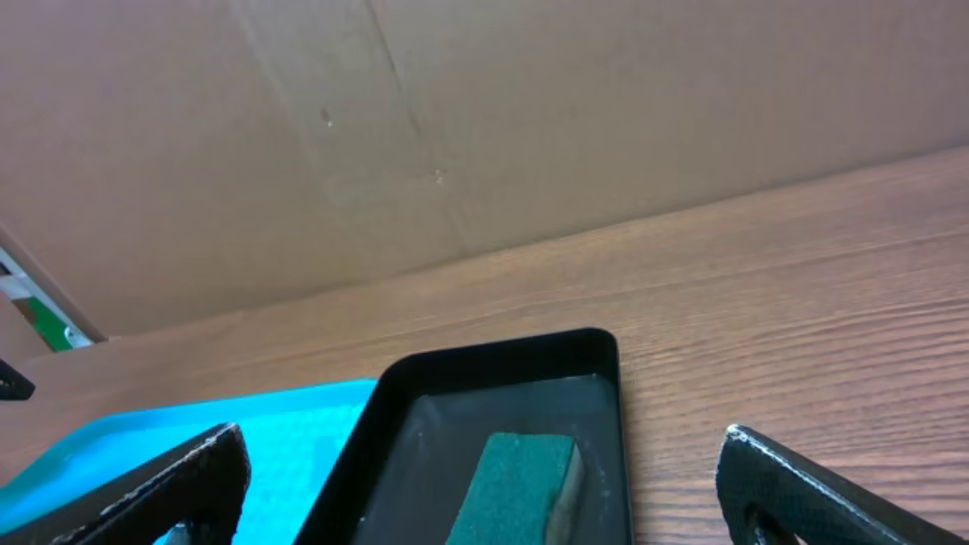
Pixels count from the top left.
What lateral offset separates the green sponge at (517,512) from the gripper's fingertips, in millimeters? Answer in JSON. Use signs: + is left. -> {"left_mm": -19}
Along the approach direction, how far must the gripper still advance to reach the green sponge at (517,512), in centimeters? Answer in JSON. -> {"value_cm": 10.9}
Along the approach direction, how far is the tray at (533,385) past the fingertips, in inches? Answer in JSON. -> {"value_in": 9.4}
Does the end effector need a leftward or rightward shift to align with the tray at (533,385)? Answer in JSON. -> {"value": "right"}
